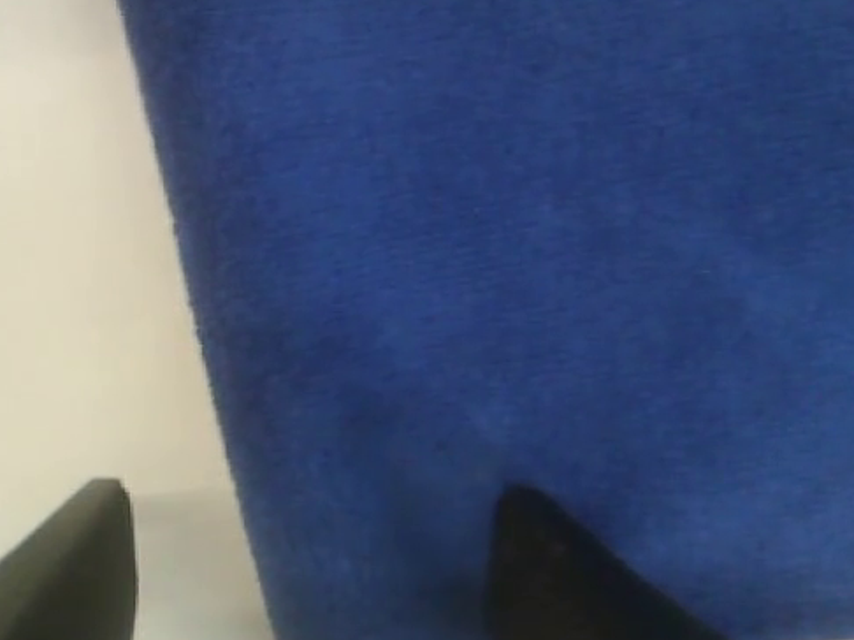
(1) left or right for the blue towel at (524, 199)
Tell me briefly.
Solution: The blue towel at (524, 199)? right.
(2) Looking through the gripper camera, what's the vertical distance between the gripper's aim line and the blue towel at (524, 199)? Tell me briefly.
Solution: 4.7 cm up.
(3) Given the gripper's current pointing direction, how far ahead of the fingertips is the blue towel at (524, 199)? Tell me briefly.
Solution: Around 1.0 cm forward.
